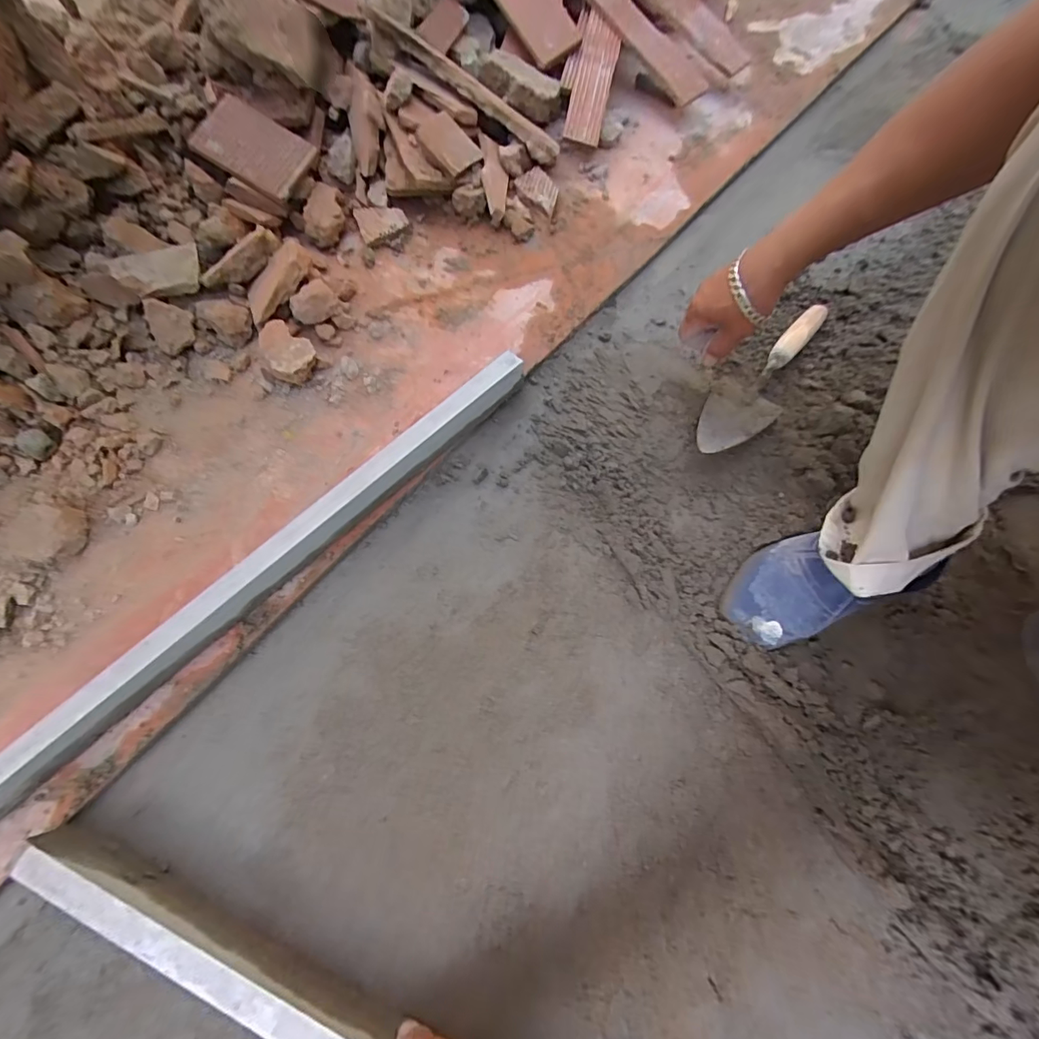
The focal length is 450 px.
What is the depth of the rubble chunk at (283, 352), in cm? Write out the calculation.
Opposite edges: (284, 321), (284, 383)
Real size ≈ 8.1 cm
Size in pixels = 383 - 321 = 62 px
Depth = focal length · real size / size in pixels = 450 · 8.1 / 62 = 58.8 cm
